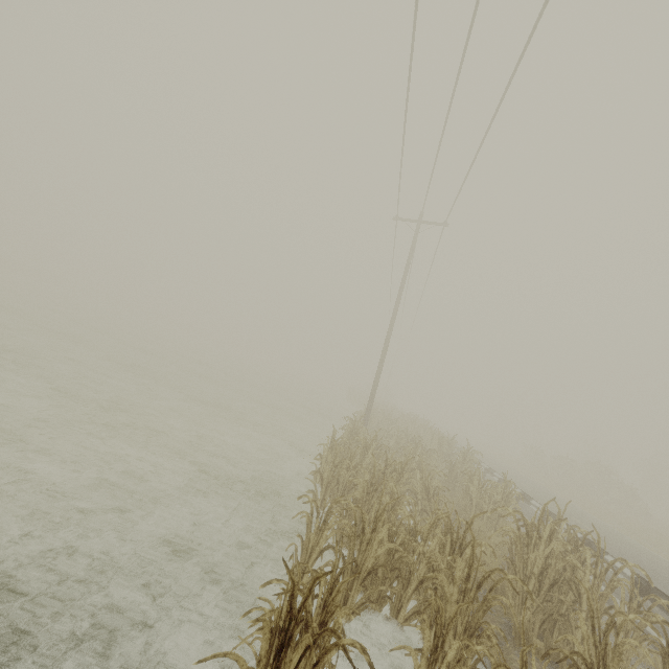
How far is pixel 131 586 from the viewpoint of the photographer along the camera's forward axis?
4.04 meters

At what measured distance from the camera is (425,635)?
3.02m

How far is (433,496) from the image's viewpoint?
8.25 m

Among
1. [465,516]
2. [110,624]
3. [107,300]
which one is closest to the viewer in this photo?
[110,624]

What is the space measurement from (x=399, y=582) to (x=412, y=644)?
2.72 feet

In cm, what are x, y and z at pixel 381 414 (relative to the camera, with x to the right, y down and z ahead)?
(263, 452, 1892)

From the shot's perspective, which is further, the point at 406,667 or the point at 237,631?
the point at 406,667

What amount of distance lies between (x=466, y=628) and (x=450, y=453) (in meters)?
12.6

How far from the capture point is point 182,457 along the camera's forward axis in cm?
827

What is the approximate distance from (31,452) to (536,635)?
9057 millimetres

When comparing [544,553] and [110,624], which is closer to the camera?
[110,624]

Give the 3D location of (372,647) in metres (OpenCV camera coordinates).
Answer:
(0.50, 4.14, 4.42)

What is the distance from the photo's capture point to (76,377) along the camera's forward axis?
1179 centimetres

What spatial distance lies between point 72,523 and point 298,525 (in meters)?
3.91

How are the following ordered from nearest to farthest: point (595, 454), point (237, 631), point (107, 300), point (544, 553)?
point (237, 631) → point (544, 553) → point (595, 454) → point (107, 300)

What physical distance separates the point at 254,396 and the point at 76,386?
10790 mm

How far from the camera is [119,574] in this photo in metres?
4.17

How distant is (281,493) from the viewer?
819 cm

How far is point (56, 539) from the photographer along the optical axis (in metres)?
4.37

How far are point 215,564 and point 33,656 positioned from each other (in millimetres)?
2219

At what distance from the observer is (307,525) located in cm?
491
